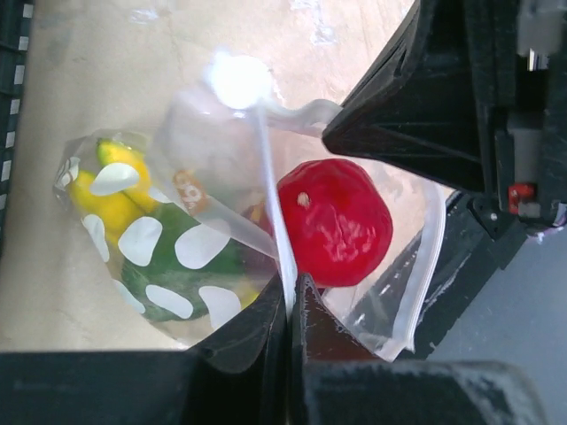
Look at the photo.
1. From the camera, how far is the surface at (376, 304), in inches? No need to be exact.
About 17 inches
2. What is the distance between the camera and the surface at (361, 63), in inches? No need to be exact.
About 17 inches
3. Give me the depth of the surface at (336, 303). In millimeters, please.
About 421 millimeters
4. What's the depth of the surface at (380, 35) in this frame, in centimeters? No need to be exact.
About 43 centimeters
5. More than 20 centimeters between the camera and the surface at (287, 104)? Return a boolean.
True
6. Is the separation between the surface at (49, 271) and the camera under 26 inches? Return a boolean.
True
